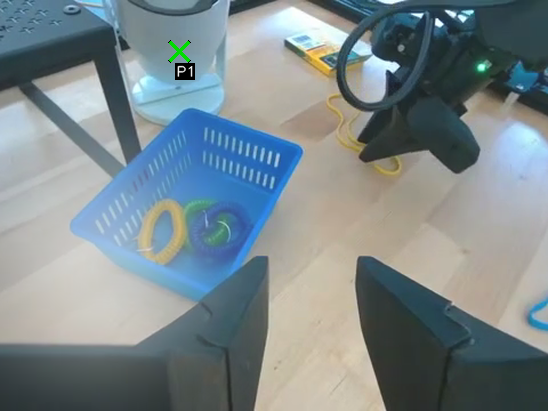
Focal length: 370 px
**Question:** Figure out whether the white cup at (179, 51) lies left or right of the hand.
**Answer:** Left.

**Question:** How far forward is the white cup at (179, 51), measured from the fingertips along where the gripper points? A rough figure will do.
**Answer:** 0.27 m.

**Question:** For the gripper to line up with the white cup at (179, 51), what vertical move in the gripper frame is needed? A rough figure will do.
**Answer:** Up: 0.08 m.

